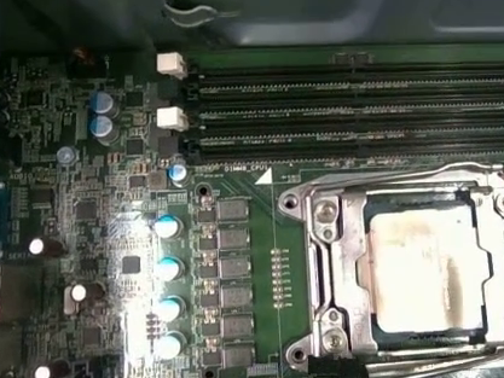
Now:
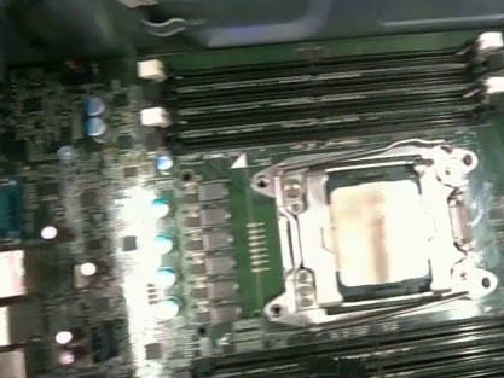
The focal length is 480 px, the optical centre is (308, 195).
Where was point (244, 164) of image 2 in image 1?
[270, 180]
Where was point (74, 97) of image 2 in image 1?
[80, 92]
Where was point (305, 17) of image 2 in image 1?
[350, 17]
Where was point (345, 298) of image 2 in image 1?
[380, 346]
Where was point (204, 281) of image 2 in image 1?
[215, 316]
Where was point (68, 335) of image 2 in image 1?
[48, 371]
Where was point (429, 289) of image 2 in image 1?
[483, 340]
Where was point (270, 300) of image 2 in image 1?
[292, 342]
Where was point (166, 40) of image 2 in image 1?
[190, 33]
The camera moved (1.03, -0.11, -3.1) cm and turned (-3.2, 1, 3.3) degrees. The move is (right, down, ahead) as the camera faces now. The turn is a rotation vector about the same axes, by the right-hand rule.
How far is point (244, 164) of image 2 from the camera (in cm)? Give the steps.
In image 1: (270, 180)
Lens distortion: small
Corrected for the turn = (270, 180) rotated by (3.2, -1, -3.3) degrees = (260, 156)
Shift in x = 260 − 244 = 16 px
Pixels from centre = 260 − 308 = -48 px
Depth = (focal length × move right − pixels from centre × move ahead) ÷ shift = (480 × 1.03 − (-48) × (-3.1)) ÷ 16 = (494.4 − 148.8) ÷ 16 = 345.6 ÷ 16 = 21.6 cm
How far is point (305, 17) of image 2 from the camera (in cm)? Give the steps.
In image 1: (350, 17)
Lens distortion: small
Corrected for the turn = (350, 17) rotated by (3.2, -1, -3.3) degrees = (331, -16)
Shift in y = -16 − 17 = -33 px
Pixels from centre = -16 − 195 = -211 px
Depth = (focal length × move down − pixels from centre × move ahead) ÷ shift = (480 × (-0.11) − (-211) × (-3.1)) ÷ (-33) = (-52.8 − 654.1) ÷ (-33) = -706.9 ÷ (-33) = 21.4 cm
